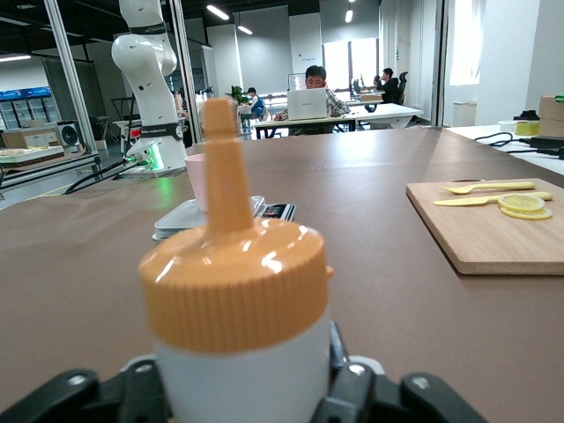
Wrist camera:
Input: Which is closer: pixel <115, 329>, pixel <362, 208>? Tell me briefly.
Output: Pixel <115, 329> is closest.
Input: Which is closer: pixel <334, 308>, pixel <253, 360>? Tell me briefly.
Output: Pixel <253, 360> is closest.
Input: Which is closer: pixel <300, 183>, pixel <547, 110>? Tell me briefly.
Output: Pixel <300, 183> is closest.
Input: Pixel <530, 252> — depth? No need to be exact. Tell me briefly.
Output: Roughly 367 mm.
